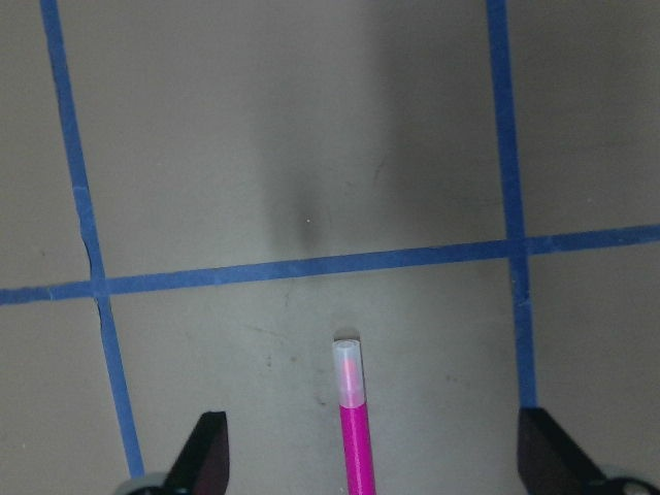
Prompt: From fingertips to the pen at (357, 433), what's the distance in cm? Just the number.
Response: 13.2

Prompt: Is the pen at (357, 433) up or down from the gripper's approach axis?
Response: down

